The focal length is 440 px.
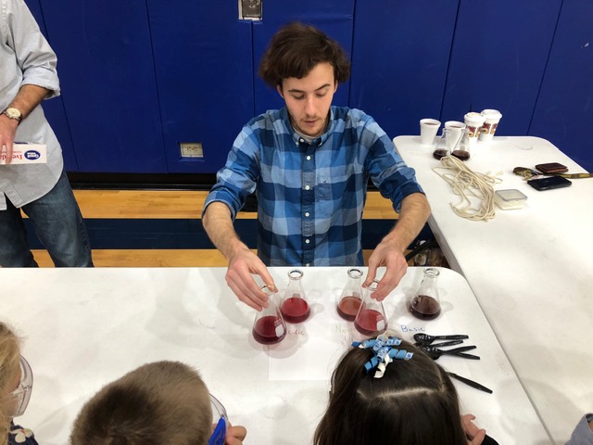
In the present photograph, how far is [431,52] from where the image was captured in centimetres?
295

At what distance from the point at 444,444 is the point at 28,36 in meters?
1.82

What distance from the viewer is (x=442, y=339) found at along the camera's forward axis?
1076 millimetres

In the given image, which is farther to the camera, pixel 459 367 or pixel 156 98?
pixel 156 98

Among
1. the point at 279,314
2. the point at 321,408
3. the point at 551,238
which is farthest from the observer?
the point at 551,238

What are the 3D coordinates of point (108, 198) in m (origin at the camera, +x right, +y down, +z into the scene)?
(-1.39, -0.17, 3.25)

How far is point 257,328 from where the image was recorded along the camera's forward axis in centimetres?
108

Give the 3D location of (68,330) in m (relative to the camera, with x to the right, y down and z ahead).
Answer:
(-0.57, 0.27, 1.10)

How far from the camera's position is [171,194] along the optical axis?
3.36 metres

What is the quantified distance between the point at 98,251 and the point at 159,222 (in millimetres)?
454

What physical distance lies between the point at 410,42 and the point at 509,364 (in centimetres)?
245

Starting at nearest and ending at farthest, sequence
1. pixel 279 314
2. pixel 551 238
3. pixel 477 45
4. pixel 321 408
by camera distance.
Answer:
pixel 321 408 → pixel 279 314 → pixel 551 238 → pixel 477 45

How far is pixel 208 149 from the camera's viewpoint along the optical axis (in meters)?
3.26

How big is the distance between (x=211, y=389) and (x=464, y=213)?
111cm

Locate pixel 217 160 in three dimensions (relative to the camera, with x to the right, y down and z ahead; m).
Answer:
(-0.60, -0.46, 3.31)

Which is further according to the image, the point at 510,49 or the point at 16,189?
the point at 510,49

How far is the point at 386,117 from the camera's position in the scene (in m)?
3.16

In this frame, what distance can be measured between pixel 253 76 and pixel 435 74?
1.25m

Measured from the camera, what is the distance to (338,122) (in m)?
1.50

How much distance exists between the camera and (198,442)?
642 millimetres

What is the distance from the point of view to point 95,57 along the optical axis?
2.94 metres

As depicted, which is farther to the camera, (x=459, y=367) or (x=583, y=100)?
(x=583, y=100)

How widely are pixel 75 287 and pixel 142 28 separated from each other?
87.2 inches
